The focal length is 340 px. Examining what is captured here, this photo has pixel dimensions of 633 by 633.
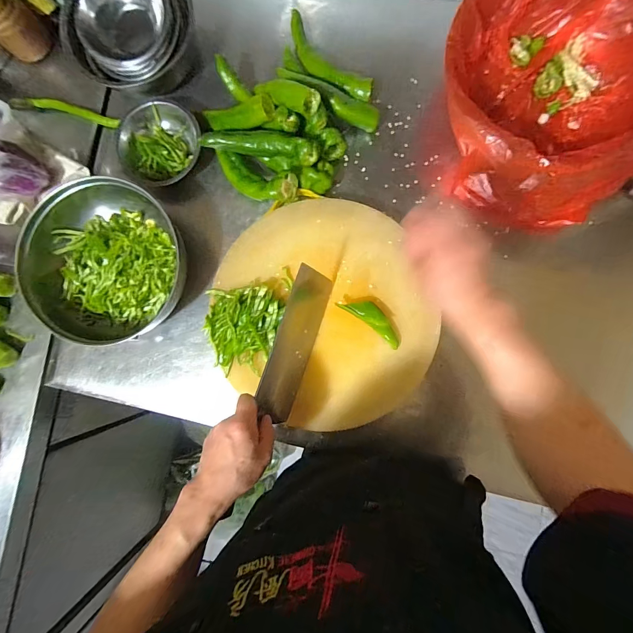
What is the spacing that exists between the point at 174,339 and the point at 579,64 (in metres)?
0.784

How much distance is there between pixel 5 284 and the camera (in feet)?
1.978

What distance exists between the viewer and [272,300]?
1.738ft

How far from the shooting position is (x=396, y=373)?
52.7 centimetres

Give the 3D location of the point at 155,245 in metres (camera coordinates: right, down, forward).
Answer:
(-0.274, -0.122, 0.577)

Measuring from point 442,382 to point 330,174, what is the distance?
0.424 meters

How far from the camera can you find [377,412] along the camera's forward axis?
532mm

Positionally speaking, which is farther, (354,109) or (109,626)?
(354,109)

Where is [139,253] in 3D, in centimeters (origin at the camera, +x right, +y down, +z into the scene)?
(-29.7, -10.6, 56.9)

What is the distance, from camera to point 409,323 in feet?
1.733

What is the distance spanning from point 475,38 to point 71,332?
786 millimetres

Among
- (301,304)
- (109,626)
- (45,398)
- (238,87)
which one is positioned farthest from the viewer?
(45,398)

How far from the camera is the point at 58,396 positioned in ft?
2.111

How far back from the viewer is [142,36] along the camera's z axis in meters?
0.554

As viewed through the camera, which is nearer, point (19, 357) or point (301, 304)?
point (301, 304)

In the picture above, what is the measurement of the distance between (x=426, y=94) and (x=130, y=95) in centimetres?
50.2

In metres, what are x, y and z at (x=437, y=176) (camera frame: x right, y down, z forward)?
(0.202, -0.234, 0.566)

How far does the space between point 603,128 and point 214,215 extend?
2.064 ft

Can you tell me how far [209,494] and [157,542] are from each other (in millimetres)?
67

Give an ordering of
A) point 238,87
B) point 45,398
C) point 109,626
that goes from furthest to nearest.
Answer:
1. point 45,398
2. point 238,87
3. point 109,626

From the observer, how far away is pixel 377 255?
54.1 cm

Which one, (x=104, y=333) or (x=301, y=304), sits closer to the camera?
(x=301, y=304)

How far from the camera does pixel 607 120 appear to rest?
1.670 ft
